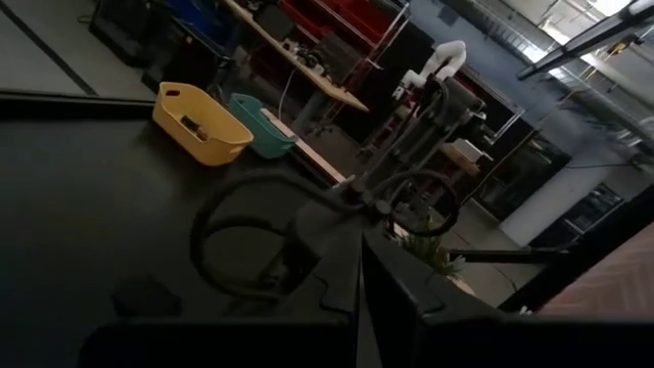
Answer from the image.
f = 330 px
1. What's the camera's distance to the surface at (615, 84)? Tell me briefly.
11.0 ft, roughly.
2. For the surface at (320, 268) and the surface at (136, 49), which is farther from the camera? Tell me briefly.
The surface at (136, 49) is deeper.
3. Does the surface at (238, 49) or the surface at (338, 253) sit farther from the camera? Tell me briefly.
The surface at (238, 49) sits farther back.
4. How far does the camera sit from the surface at (332, 80)? Tell me briefly.
9.9 ft or so.
5. If I'm looking through this camera, how far away is the surface at (276, 44)? Tell me briefly.
I'd say 9.1 ft.
